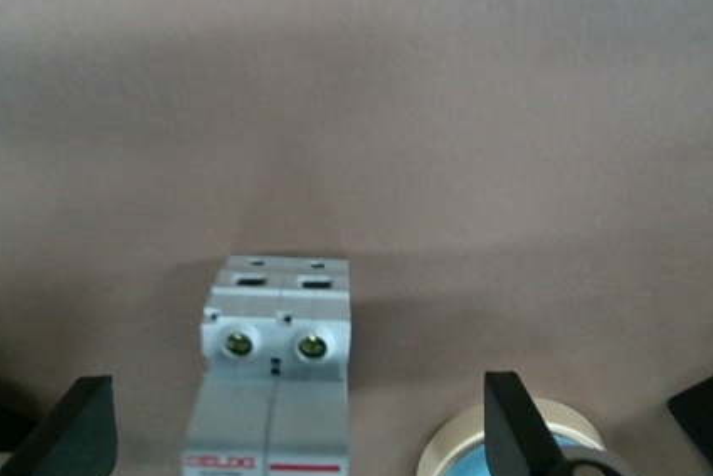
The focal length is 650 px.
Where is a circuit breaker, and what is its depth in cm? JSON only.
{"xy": [273, 417], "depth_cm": 14.5}
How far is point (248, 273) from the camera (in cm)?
18.0
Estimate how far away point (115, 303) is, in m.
0.20
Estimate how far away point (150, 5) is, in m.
0.17
